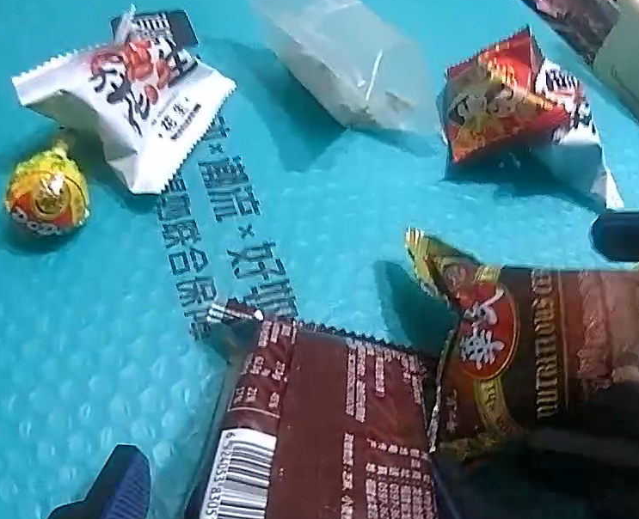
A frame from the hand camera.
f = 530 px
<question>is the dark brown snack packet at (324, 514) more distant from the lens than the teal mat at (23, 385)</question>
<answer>no</answer>
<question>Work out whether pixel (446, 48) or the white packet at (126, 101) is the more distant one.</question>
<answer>pixel (446, 48)</answer>
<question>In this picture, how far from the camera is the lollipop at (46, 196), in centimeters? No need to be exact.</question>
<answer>approximately 14 centimeters</answer>
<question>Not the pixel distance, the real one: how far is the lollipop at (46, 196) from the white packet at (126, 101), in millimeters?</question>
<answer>approximately 43 millimeters</answer>
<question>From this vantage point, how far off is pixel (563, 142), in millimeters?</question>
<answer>approximately 190 millimeters</answer>
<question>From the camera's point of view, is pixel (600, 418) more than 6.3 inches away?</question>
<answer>no</answer>
